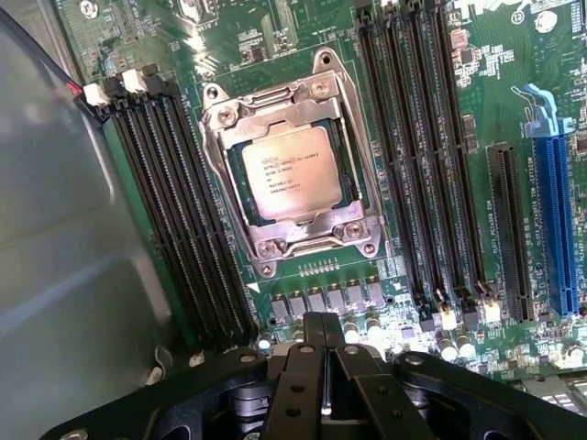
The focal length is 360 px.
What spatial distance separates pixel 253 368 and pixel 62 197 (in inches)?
4.64

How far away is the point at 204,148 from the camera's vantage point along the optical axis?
17.9cm

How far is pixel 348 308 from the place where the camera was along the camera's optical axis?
0.651 feet

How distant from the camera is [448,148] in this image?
16.8 cm

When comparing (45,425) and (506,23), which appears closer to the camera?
(45,425)

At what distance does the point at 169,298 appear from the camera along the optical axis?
213mm

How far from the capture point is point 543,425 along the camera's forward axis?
0.072 m

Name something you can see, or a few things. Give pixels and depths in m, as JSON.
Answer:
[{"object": "cpu", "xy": [289, 171], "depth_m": 0.175}, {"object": "silver metal socket bracket", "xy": [280, 240], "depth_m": 0.189}]

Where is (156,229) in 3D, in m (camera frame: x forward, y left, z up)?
(0.197, 0.075, -0.003)

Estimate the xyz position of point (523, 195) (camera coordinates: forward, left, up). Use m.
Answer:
(0.174, -0.112, 0.014)

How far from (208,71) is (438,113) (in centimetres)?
11.1

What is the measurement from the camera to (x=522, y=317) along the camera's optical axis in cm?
18.0

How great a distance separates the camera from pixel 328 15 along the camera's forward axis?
161 millimetres

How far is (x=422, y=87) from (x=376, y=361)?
0.399 ft

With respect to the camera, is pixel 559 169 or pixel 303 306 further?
pixel 303 306

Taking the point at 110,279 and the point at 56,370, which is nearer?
the point at 56,370

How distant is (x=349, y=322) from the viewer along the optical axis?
201 mm

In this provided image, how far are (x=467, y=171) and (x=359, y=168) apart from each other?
0.165ft
